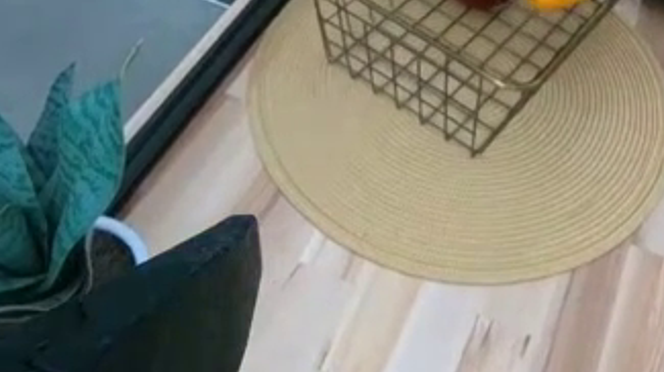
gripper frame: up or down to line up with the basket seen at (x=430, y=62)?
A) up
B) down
B
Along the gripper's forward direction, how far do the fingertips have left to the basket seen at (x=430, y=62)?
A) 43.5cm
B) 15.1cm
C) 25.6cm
A
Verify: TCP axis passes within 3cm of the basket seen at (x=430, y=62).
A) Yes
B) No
B
